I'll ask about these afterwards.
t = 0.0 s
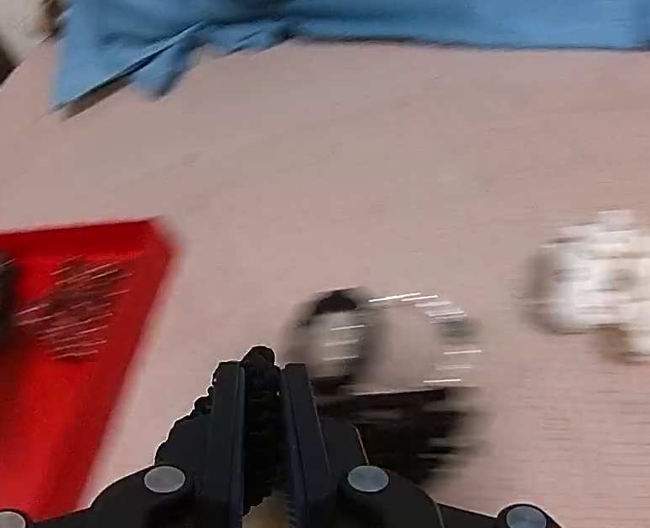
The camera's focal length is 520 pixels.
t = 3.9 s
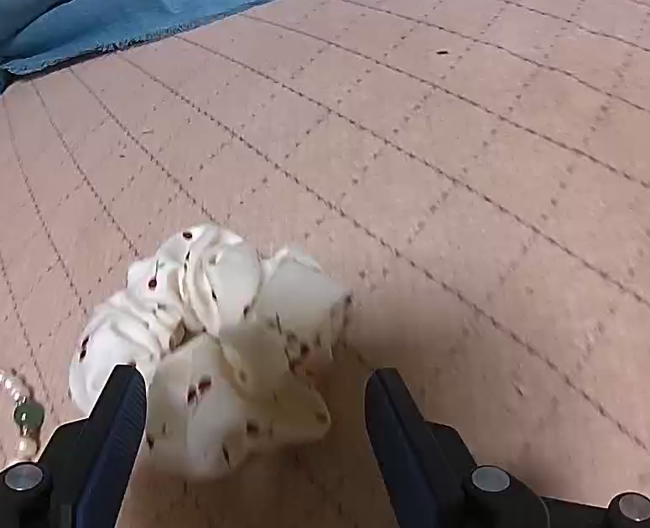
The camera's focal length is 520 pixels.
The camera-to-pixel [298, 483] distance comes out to 138 mm.
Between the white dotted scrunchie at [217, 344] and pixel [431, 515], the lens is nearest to pixel [431, 515].
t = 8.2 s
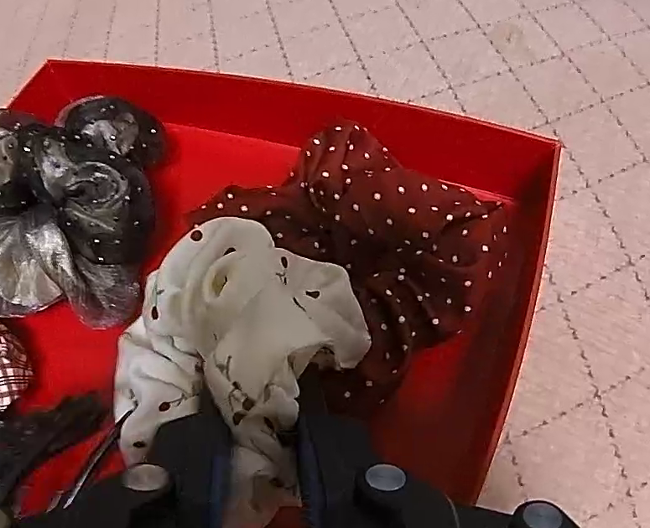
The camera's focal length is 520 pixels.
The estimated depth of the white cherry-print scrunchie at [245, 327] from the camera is 114 mm.
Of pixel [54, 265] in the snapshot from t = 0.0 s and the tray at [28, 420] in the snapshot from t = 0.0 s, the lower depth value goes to the tray at [28, 420] in the snapshot from t = 0.0 s.
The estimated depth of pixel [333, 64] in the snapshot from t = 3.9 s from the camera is 233 mm.
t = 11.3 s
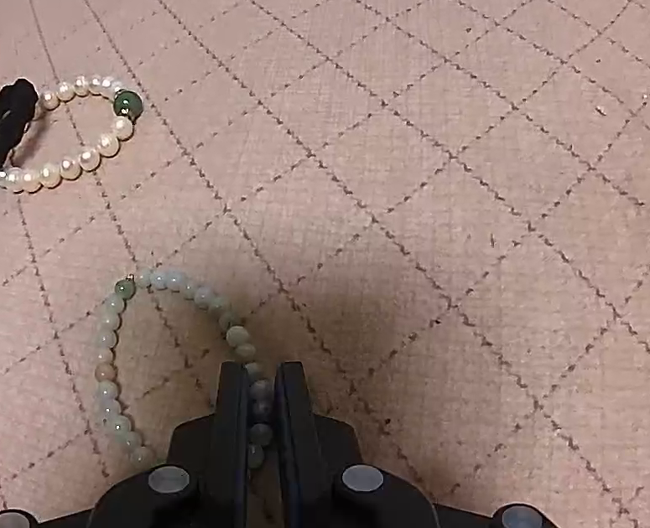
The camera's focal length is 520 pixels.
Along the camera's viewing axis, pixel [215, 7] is 226 mm out.
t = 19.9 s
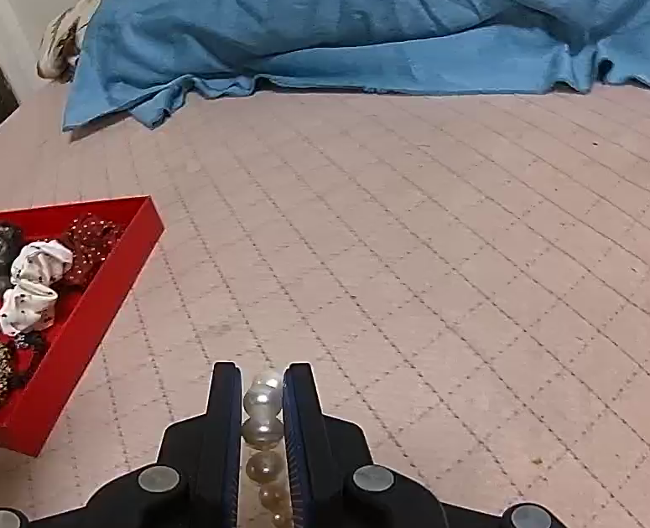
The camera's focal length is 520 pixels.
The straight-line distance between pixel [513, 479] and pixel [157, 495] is 204 mm.
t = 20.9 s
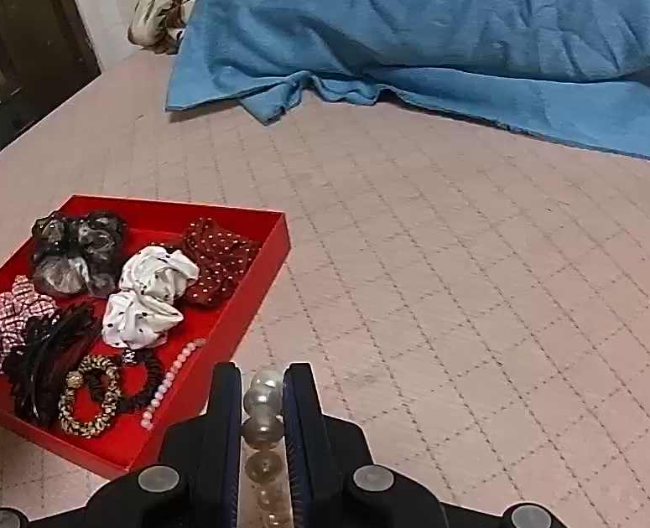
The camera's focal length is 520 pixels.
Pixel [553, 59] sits 502 mm from the camera.
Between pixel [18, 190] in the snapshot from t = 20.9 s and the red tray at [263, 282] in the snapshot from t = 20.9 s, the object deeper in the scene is pixel [18, 190] in the snapshot from t = 20.9 s.
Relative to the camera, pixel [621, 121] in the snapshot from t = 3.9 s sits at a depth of 162 mm.
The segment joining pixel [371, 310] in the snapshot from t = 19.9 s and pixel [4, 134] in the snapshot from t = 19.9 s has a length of 786 mm.
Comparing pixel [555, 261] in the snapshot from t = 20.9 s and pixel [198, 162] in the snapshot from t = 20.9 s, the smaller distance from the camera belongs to pixel [555, 261] in the snapshot from t = 20.9 s.
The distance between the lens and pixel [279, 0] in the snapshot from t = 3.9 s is 291 mm.
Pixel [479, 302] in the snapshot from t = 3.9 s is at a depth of 150 mm.
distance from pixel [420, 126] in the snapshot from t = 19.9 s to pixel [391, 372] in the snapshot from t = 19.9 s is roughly 276 mm
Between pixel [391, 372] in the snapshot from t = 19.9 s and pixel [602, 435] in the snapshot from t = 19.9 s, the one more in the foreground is pixel [602, 435] in the snapshot from t = 19.9 s.
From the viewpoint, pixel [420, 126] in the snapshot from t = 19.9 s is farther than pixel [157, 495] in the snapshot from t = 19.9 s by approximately 410 mm.
